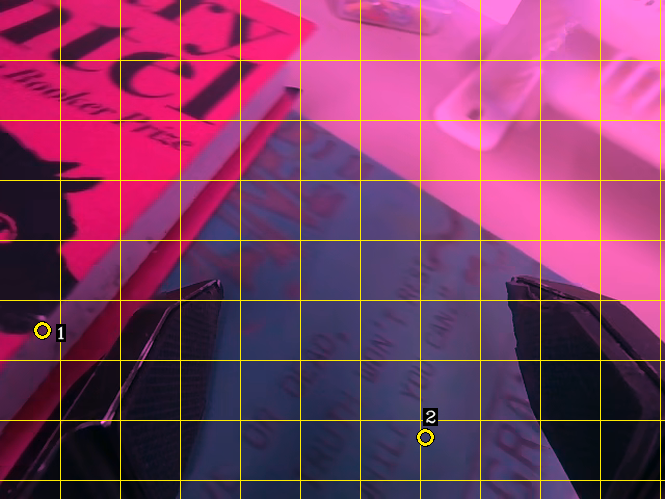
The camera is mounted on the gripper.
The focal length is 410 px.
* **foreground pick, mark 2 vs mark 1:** mark 1
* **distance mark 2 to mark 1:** 0.084 meters
